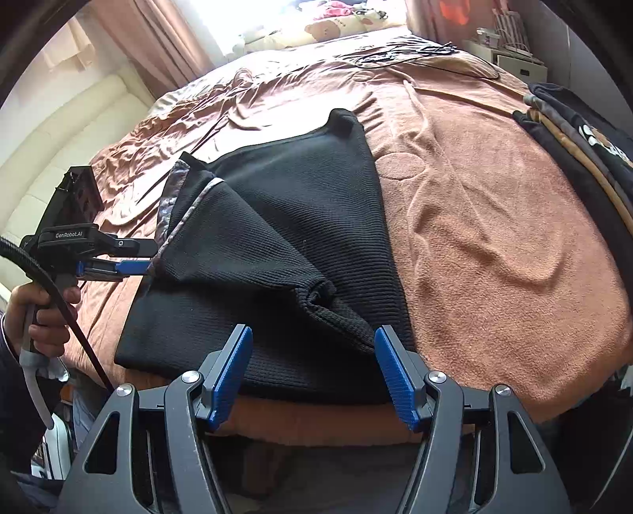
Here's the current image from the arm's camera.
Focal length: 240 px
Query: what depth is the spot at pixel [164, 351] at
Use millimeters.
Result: 166mm.
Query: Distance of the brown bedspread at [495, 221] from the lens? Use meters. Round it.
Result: 0.16m.
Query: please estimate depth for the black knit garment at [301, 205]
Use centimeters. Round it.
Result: 21cm.
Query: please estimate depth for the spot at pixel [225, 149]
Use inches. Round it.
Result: 16in.
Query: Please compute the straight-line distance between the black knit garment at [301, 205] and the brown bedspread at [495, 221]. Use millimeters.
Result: 166mm.
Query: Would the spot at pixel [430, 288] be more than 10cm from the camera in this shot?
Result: Yep.
